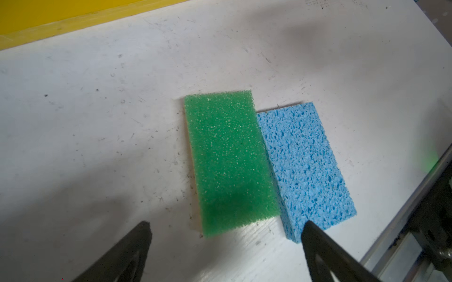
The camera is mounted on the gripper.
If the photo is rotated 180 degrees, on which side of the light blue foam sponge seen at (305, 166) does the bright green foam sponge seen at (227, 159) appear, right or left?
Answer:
right
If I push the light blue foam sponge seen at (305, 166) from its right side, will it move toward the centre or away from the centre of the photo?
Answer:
toward the centre
